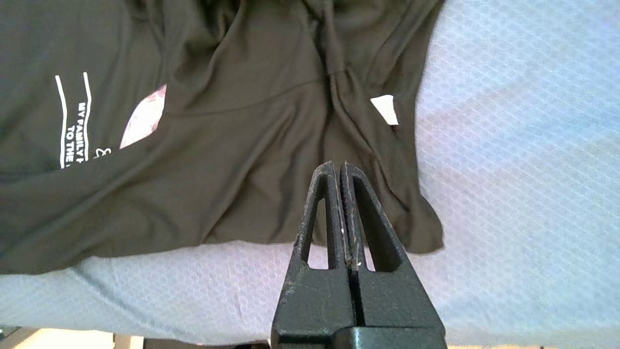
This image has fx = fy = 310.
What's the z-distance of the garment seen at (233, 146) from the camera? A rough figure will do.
Maybe 26 cm.
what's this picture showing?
a black two-fingered gripper reaching over a dark piece of clothing laid out on a light blue textured surface.
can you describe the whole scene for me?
a dark, wrinkled garment with white lettering on its left side is spread over a pale blue textured surface. a black gripper comes in from the bottom with its fingers close together, and a small white tag shows on the right part of the cloth. a bit of cluttered background peeks out along the bottom edge.
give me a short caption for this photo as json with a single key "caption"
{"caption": "black gripper above a dark garment on a pale blue textured surface"}
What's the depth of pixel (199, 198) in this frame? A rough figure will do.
It's about 27 cm away.
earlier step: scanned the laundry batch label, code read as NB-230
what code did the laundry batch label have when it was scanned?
the laundry batch label read NB-230.
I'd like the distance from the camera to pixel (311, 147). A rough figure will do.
Roughly 25 cm from the viewpoint.
